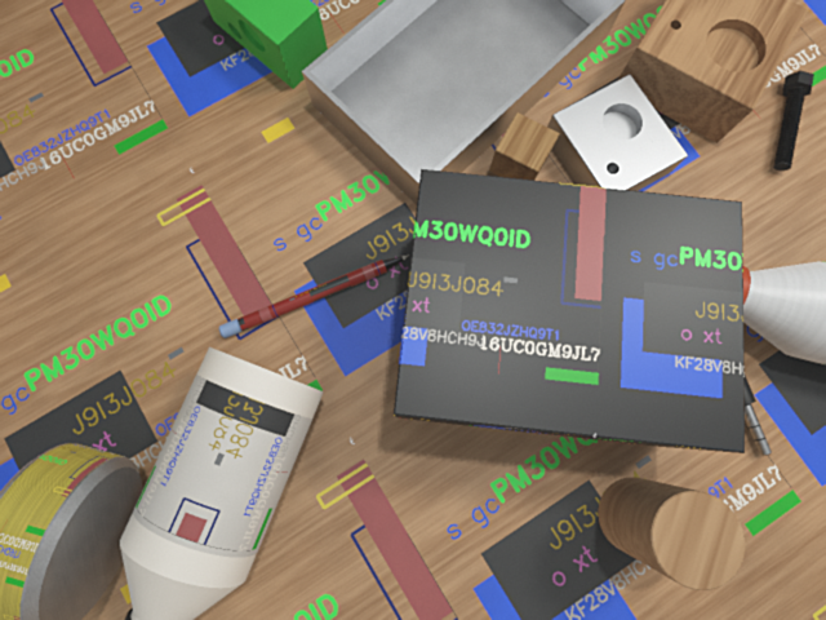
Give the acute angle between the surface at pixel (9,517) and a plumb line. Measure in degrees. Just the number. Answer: 69
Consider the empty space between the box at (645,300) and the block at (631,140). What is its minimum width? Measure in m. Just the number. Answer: 0.024
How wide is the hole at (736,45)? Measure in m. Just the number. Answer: 0.036
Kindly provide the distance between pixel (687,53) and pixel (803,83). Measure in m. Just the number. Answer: 0.089
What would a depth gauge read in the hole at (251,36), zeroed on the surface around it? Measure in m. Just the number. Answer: 0.003
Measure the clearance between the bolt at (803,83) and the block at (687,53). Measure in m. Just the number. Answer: 0.015
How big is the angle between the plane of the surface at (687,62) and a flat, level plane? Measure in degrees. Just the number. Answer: 0
